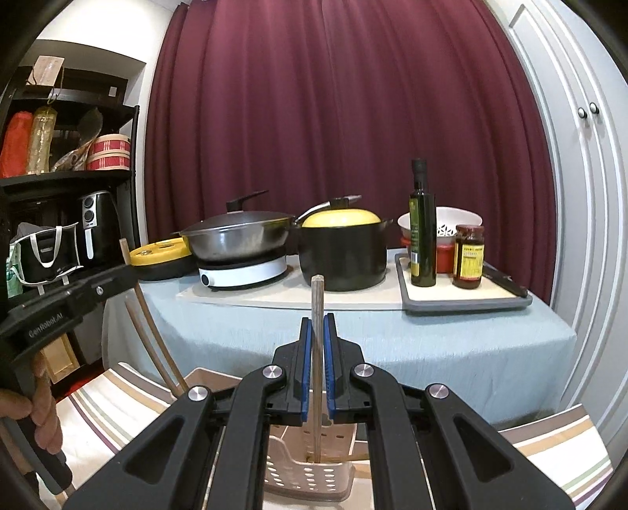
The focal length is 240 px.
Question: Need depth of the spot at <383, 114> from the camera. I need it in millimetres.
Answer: 719 millimeters

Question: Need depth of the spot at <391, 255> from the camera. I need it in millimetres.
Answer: 795 millimeters

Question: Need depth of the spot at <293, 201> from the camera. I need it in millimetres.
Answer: 928 millimeters

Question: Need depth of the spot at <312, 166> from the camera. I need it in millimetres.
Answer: 896 millimeters

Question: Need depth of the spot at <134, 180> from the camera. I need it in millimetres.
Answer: 839 millimeters

